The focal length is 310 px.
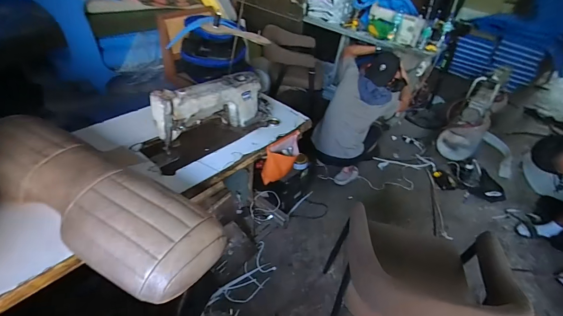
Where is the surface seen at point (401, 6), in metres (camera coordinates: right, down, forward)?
(0.920, -1.164, 2.365)

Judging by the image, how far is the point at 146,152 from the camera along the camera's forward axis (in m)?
1.11

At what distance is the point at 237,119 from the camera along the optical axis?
1.23 meters

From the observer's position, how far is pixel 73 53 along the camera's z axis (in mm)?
2000

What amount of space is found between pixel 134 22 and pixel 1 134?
1.49 metres

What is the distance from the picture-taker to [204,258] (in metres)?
0.72

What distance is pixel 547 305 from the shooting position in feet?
5.33

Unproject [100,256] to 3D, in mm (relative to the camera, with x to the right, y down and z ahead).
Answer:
(-421, 228, 717)

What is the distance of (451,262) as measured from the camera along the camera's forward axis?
119.7 cm

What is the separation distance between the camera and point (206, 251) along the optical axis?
0.73 meters

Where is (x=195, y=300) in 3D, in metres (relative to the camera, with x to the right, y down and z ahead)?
(-0.367, 0.610, 1.318)

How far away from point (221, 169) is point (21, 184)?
21.95 inches

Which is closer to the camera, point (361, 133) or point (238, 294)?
point (238, 294)

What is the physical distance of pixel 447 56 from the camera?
8.017 ft

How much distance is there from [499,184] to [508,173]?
0.16 m

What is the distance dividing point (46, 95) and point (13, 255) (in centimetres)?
195.0

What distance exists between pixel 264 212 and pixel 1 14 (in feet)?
6.58

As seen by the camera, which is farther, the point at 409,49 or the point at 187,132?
the point at 409,49

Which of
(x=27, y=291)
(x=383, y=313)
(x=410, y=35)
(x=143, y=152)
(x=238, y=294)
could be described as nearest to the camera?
(x=27, y=291)

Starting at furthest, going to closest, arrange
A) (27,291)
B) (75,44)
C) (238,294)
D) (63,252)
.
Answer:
(75,44)
(238,294)
(63,252)
(27,291)

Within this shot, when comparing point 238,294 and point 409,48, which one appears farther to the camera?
point 409,48

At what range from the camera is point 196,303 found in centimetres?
131.7

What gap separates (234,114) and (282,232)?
36.75 inches
